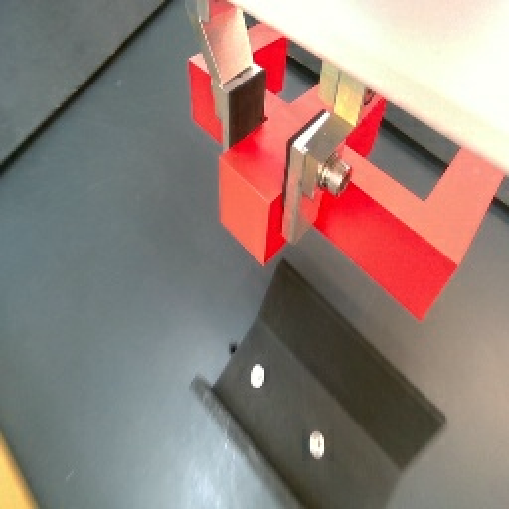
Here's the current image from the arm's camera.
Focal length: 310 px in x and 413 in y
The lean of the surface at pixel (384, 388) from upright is 37 deg.
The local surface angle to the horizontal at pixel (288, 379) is 1 deg.
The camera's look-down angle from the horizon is 65 deg.
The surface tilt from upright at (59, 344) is 90 deg.
